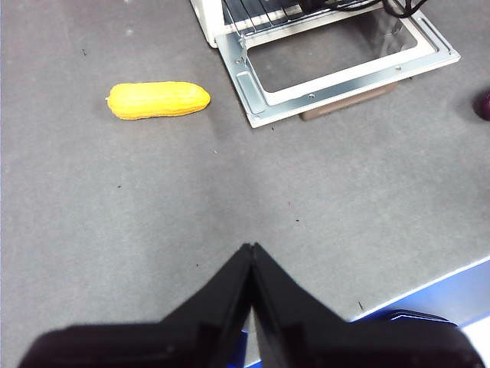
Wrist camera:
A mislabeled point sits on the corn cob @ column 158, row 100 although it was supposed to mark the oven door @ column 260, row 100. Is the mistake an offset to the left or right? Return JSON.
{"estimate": "left"}
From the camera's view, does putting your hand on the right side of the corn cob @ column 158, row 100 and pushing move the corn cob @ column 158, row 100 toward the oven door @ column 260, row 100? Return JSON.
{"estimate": "no"}
